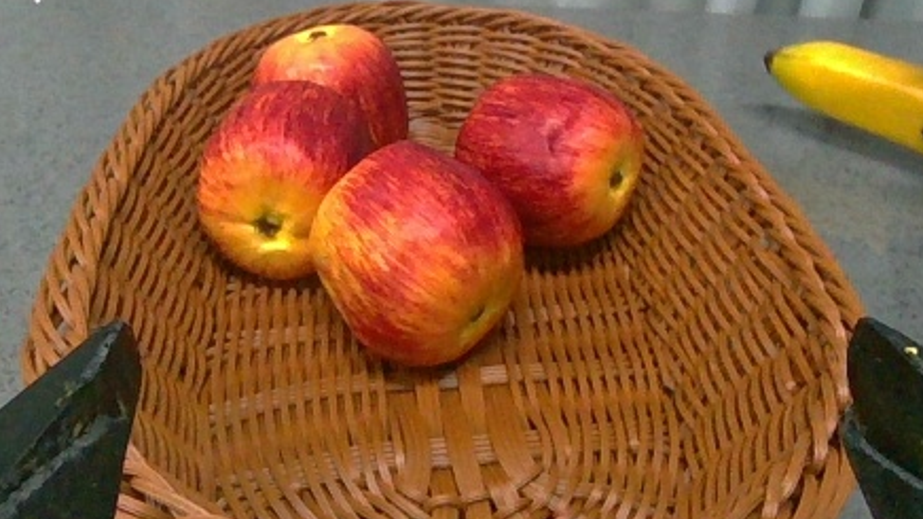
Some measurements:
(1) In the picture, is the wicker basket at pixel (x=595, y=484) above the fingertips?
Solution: No
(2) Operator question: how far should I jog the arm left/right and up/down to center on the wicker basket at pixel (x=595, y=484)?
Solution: 48 mm to the right, then 138 mm down
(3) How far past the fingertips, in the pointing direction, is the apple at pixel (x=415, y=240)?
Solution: 134 mm
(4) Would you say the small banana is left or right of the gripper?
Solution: Right
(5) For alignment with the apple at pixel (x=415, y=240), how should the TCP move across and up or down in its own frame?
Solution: 5 mm to the left, then 82 mm down
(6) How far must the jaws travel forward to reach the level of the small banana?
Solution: 294 mm
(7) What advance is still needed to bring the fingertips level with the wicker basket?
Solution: 90 mm
